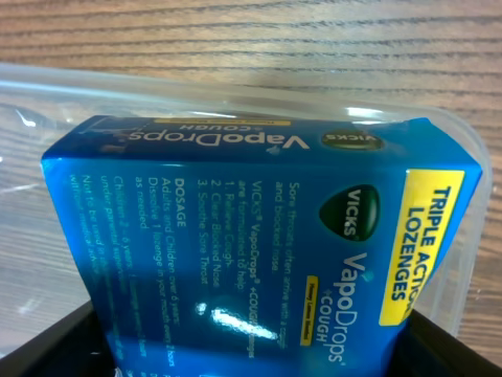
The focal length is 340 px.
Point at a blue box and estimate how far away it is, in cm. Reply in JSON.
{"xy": [259, 229], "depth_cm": 6.1}
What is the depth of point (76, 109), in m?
0.194
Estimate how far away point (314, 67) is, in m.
0.174
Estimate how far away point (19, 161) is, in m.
0.206
